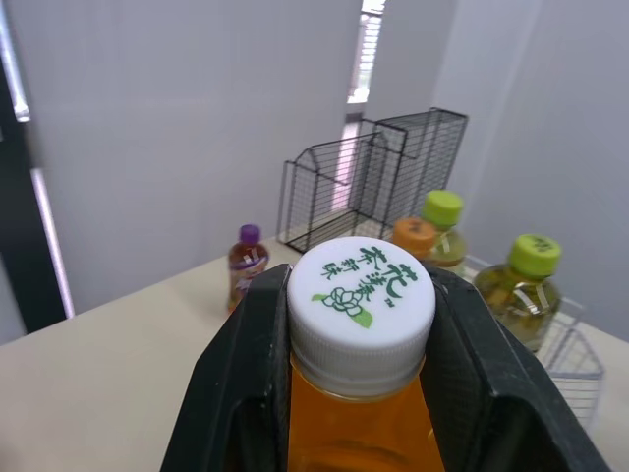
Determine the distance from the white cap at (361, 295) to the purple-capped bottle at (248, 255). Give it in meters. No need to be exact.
Best guess: 0.48 m.
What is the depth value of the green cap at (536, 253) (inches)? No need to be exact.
The depth is 11 in.
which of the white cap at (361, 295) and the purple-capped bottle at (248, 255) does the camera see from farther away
The purple-capped bottle is further.
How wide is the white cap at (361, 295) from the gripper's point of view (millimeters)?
My estimate is 28 mm.
